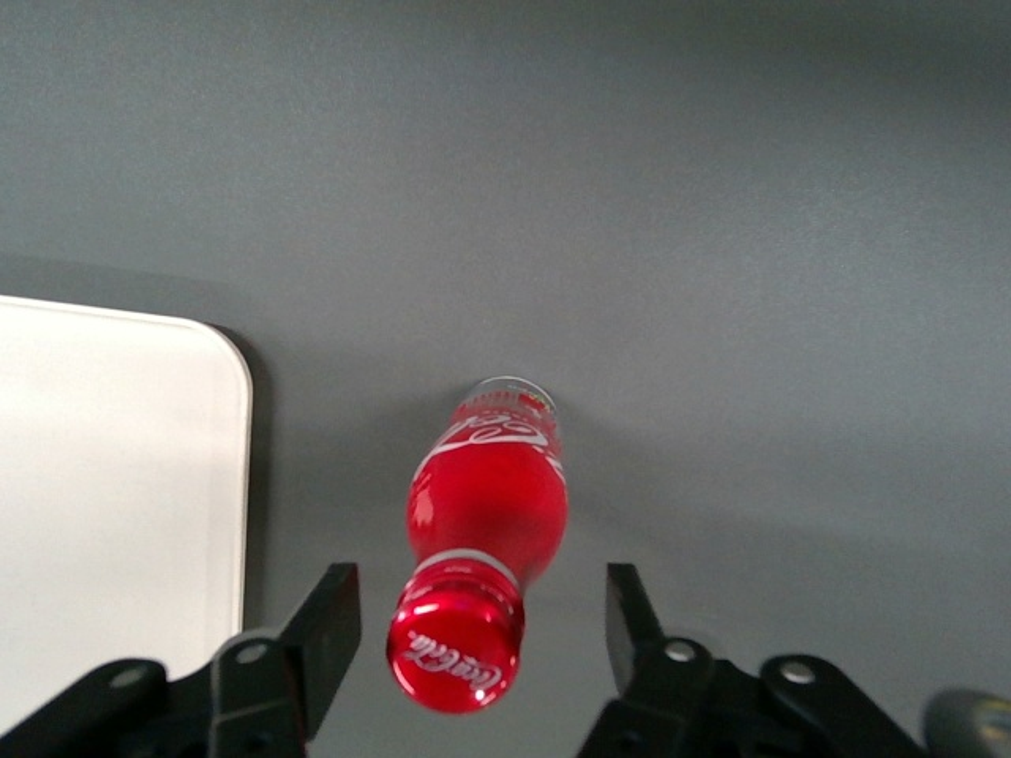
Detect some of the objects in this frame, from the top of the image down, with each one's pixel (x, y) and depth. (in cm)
white plastic tray: [125, 436]; 29.9 cm
red coca-cola bottle: [487, 506]; 16.9 cm

